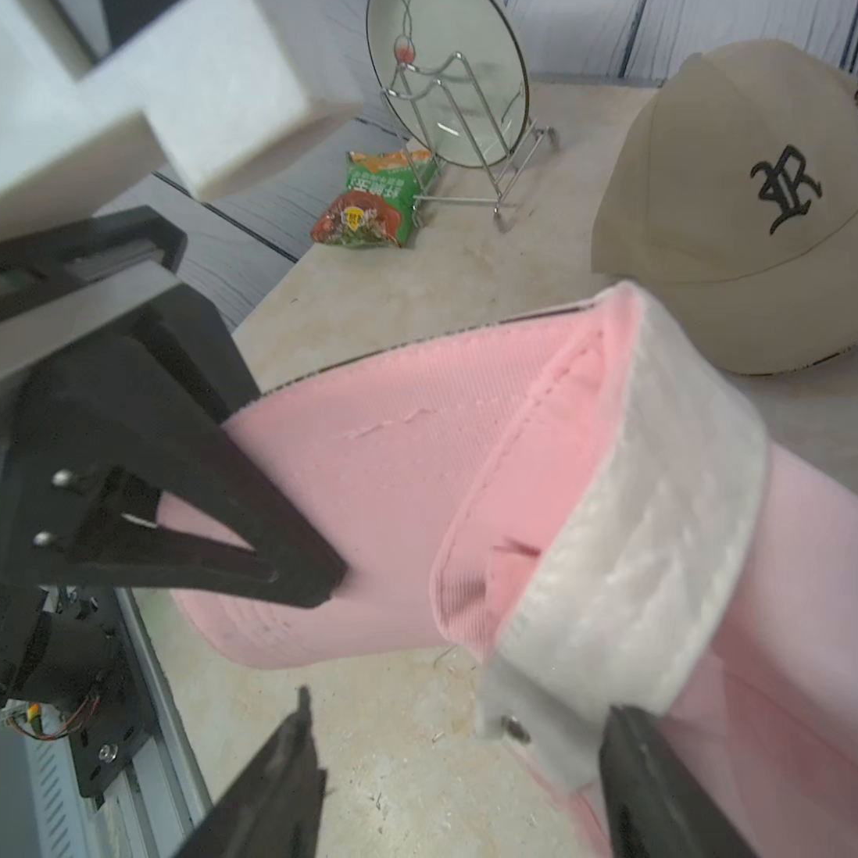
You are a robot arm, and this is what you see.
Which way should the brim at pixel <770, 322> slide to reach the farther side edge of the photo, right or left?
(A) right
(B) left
(B)
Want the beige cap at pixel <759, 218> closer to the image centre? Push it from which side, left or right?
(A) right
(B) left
(A)
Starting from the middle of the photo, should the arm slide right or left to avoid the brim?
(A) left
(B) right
(A)
